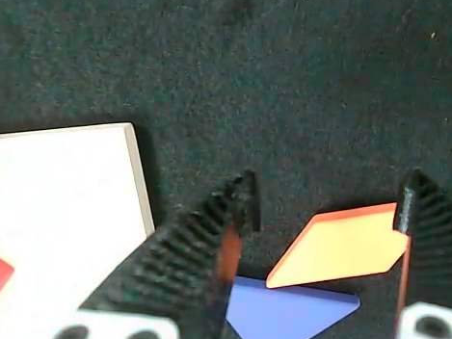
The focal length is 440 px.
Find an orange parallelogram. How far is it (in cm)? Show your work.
Location: (354, 243)
Opposite edges: (329, 213), (339, 277)
Size in the image = √((339 − 329)² + (277 − 213)²) = 65 px
Actual size ≈ 2.6 cm
Distance = focal length × actual size / size in the image = 440 × 2.6 / 65 = 17.6 cm
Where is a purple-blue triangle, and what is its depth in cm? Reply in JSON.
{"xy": [275, 320], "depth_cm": 17.5}
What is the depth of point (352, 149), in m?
0.164
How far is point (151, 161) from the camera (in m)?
0.169
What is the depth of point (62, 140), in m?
0.165
